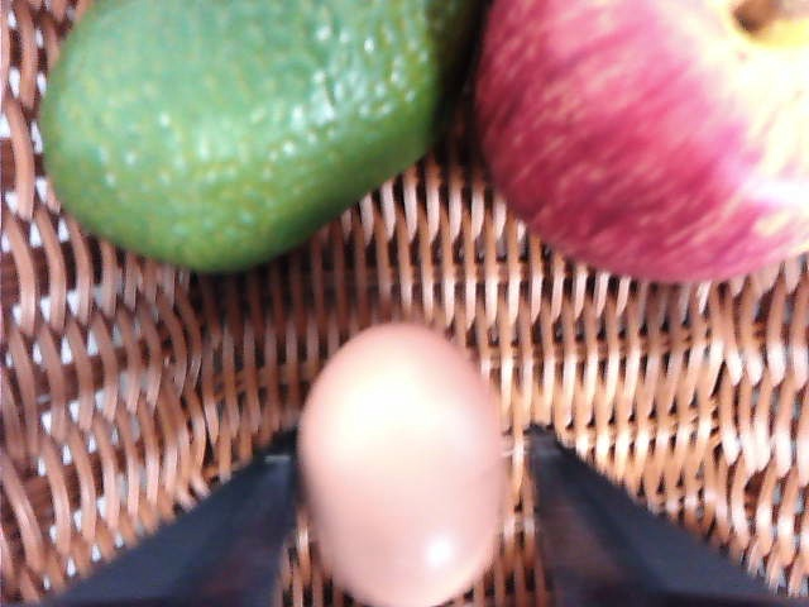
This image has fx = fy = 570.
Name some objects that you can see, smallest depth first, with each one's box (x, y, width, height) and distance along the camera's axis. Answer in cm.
1. red apple: [475, 0, 334, 281], 7.0 cm
2. green avocado: [40, 0, 440, 272], 8.2 cm
3. brown wicker basket: [0, 0, 809, 606], 12.4 cm

